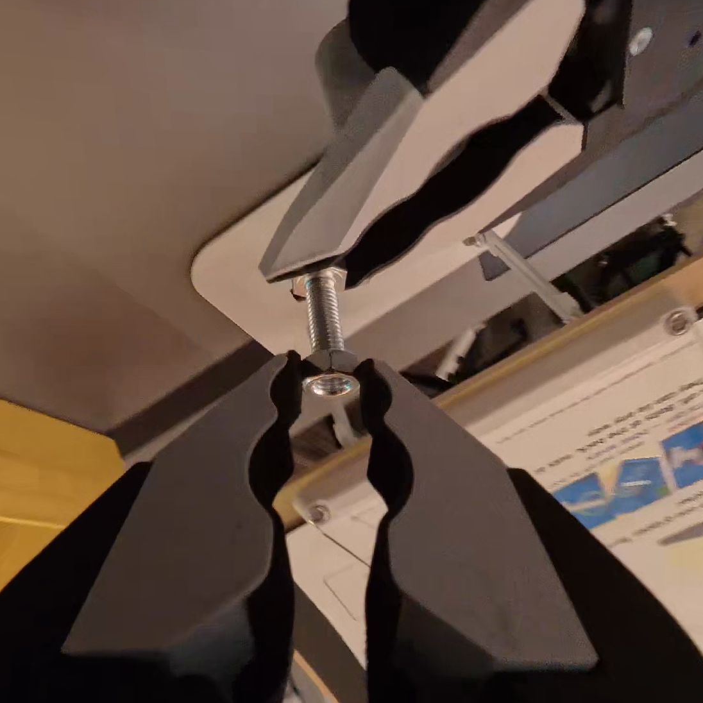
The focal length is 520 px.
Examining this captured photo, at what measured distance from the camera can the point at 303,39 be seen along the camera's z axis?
10.36 inches

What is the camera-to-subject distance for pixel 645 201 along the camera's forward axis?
50.4 centimetres

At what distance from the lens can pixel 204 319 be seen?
375 millimetres

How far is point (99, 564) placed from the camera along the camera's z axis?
69mm

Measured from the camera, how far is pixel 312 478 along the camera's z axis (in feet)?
0.898

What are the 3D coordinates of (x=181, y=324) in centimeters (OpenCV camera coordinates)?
(-12.3, -1.5, 36.9)

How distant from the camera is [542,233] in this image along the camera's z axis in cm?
47.5

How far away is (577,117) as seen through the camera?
0.560 ft

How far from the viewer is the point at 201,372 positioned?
1.381ft

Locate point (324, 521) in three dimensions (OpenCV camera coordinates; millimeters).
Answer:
(-15, 90, 256)

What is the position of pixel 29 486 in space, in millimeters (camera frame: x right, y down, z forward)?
(-205, 88, 308)

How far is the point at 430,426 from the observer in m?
0.105
